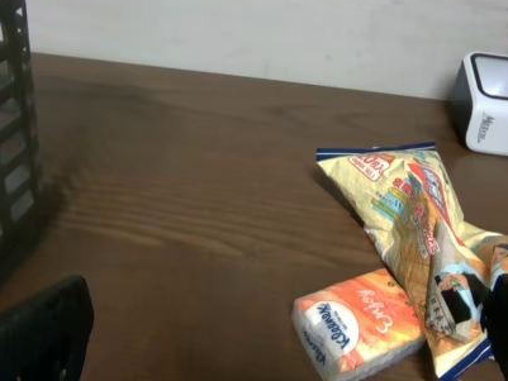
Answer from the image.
[request] If we only count the gripper's forward direction, how far is the packet @ 356,324 from the fingertips (centimetres)? No need to be exact.
[reply] About 10 cm.
[request] Is the packet @ 356,324 located on the left relative to the gripper in this image? Reply YES or NO.
[reply] NO.
[request] What up/down adjustment of the end effector, in its own frame, centers it on the packet @ 356,324 (centimetres)? No need to be exact.
[reply] Down: 12 cm.
